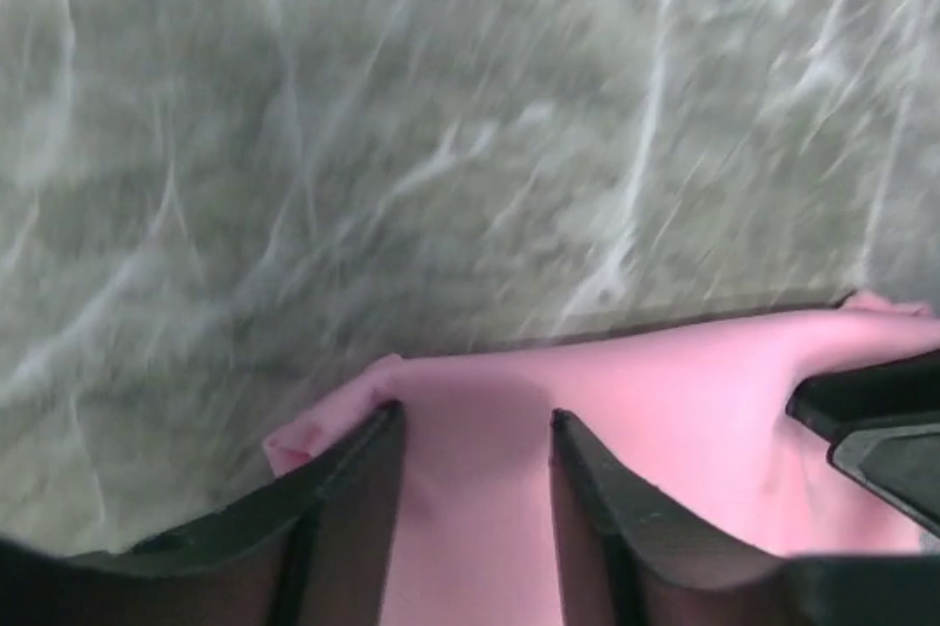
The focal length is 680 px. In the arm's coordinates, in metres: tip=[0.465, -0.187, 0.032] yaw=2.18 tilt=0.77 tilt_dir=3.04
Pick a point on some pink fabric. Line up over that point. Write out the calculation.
Pink fabric: pixel (685, 403)
Going straight down, the gripper lands at: (450, 405)
Offset right in the image ≈ 0.074 m
Offset up in the image ≈ -0.014 m
Image right, in the arm's axes = (cos(yaw), sin(yaw)) = (cos(2.18), sin(2.18)) = (-0.572, 0.820)
Image up, in the arm's axes = (-sin(yaw), cos(yaw)) = (-0.820, -0.572)
Move = offset right · image right + offset up · image up = 0.074 · (-0.572, 0.820) + (-0.014) · (-0.820, -0.572) = (-0.031, 0.069) m
Target = tip + move = (0.465, -0.187) + (-0.031, 0.069) = (0.434, -0.118) m
Distance to move = √((-0.031)² + 0.069²) = 0.076 m
Lined up already (within 0.02 m)? 0.076 ≥ 0.02, so no
